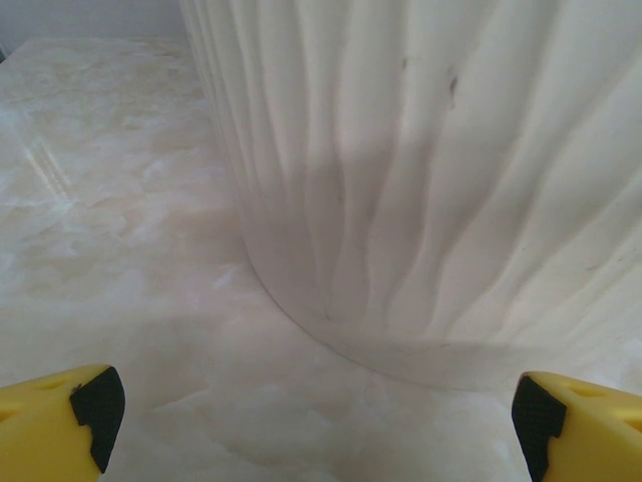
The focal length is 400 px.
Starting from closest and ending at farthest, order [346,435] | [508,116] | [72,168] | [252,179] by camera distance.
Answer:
[508,116] → [252,179] → [346,435] → [72,168]

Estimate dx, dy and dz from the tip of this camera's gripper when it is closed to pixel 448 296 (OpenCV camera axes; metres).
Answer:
(0.037, -0.019, 0.018)

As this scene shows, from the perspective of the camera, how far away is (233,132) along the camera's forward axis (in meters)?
0.12

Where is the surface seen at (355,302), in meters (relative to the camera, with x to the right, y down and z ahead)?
(0.014, 0.020, 0.135)

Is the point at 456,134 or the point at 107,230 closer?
the point at 456,134

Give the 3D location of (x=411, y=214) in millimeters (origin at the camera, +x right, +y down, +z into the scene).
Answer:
(23, -7, 94)

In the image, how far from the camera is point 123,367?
0.546ft

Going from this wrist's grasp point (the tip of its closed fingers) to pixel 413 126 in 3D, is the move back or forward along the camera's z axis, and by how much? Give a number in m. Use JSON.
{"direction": "back", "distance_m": 0.018}

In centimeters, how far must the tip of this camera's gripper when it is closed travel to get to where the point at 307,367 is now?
7.6

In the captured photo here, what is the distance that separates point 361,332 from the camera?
148 millimetres

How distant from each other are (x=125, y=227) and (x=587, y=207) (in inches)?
8.46

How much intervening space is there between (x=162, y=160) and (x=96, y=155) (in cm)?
4.6

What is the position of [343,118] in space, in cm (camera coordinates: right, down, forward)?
(0.6, -2.7, 8.4)

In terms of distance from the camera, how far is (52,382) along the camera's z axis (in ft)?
0.27

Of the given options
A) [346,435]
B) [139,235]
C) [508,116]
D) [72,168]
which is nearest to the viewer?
[508,116]

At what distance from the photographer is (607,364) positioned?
16.9 cm

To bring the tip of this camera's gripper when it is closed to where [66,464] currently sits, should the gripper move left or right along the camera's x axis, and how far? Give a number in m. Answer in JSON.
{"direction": "left", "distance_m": 0.049}

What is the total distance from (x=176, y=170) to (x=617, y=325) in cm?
23.8

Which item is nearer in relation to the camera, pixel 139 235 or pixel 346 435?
pixel 346 435

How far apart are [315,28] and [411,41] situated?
0.02 m

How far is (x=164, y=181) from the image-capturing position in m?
0.25

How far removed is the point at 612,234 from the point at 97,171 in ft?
0.88

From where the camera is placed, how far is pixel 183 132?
0.28 metres

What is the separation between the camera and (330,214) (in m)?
0.11

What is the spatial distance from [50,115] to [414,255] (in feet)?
1.03

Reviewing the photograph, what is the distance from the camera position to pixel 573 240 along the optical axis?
0.276ft

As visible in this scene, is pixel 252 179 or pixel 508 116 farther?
pixel 252 179
